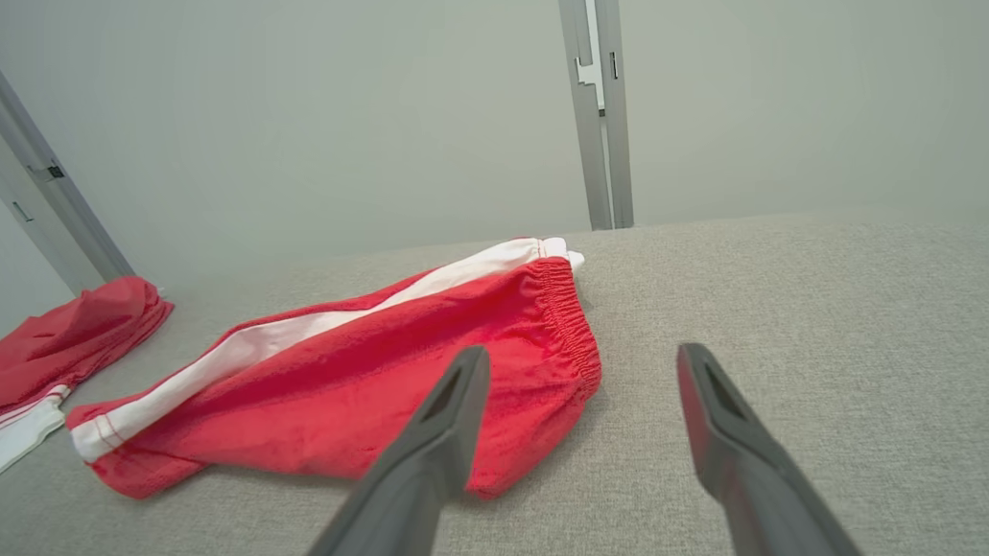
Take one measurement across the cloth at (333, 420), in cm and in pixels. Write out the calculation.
Actual size ≈ 28.1 cm
Endpoints: (115, 489), (594, 340)
Size in pixels = √((594 - 115)² + (489 - 340)²) = 502 px
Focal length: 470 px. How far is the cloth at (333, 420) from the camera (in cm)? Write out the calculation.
Depth = focal length × actual size / size in pixels = 470 × 28.1 / 502 = 26.3 cm
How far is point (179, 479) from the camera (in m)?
0.268
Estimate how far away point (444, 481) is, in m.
0.081
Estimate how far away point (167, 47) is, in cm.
71.9
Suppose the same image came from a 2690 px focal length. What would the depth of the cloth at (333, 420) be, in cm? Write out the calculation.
Depth = focal length × actual size / size in pixels = 2690 × 28.1 / 502 = 150.6 cm
